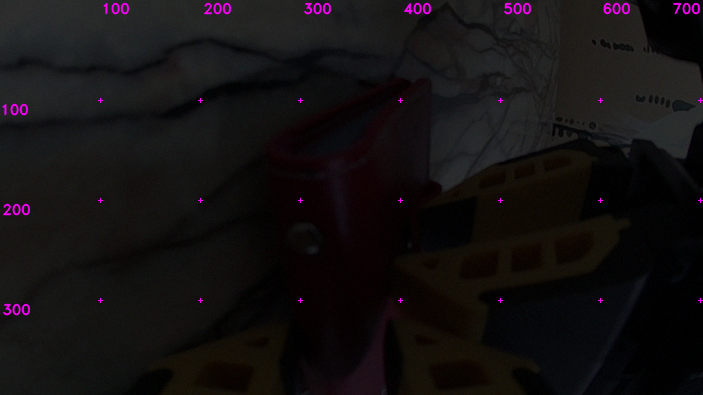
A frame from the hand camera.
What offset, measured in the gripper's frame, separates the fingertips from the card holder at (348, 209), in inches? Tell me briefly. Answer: 0.2 inches right, 1.5 inches up and 0.2 inches back, gripper frame.
